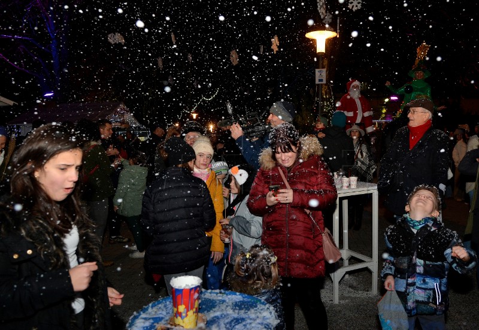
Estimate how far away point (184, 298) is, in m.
1.813
